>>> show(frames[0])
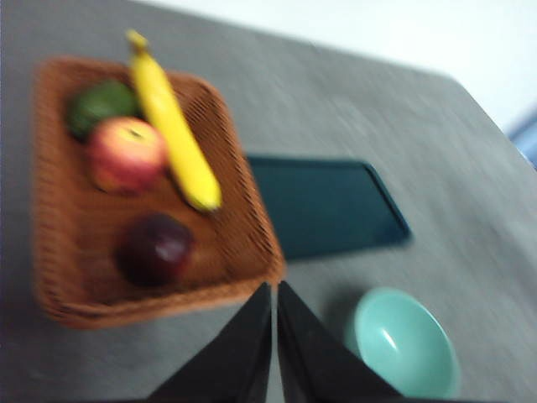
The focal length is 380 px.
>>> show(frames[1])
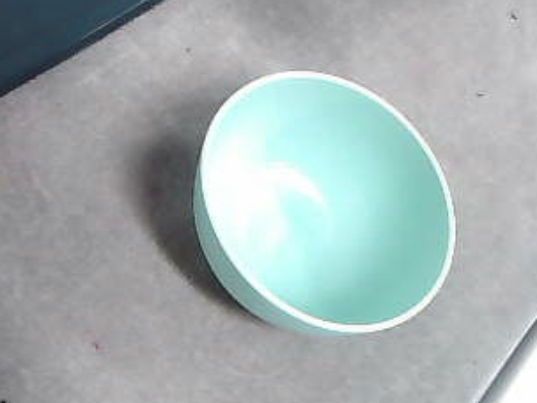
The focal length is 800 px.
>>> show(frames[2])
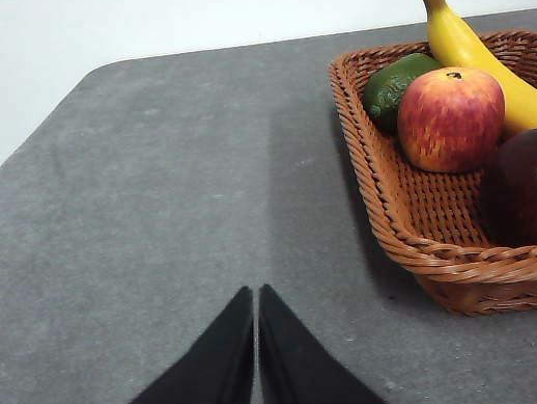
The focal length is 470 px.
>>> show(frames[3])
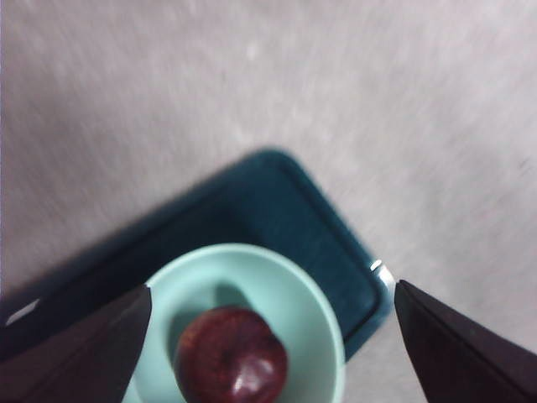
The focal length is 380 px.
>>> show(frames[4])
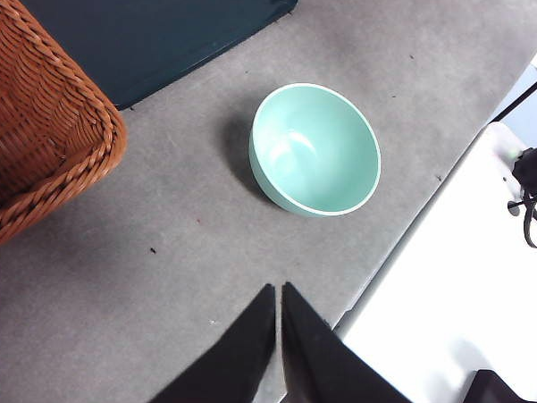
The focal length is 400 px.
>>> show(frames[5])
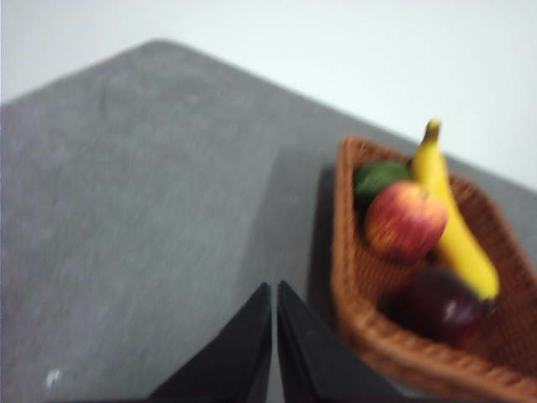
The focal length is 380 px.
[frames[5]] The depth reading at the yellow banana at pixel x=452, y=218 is 15.3 inches.
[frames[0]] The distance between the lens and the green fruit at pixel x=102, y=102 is 14.9 inches.
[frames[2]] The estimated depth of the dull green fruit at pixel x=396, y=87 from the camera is 14.6 inches.
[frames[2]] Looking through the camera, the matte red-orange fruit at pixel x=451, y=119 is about 12.2 inches away.
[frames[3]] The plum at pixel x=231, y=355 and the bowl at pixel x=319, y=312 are 2.4 inches apart.
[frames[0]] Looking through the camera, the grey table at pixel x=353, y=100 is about 29.7 inches away.
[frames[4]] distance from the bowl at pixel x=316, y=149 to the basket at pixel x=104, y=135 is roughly 7.9 inches
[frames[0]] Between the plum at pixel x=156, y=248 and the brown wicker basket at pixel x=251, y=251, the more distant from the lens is the brown wicker basket.
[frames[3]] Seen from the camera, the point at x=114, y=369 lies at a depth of 3.9 inches.
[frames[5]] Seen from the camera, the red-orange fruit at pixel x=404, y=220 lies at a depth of 13.3 inches.
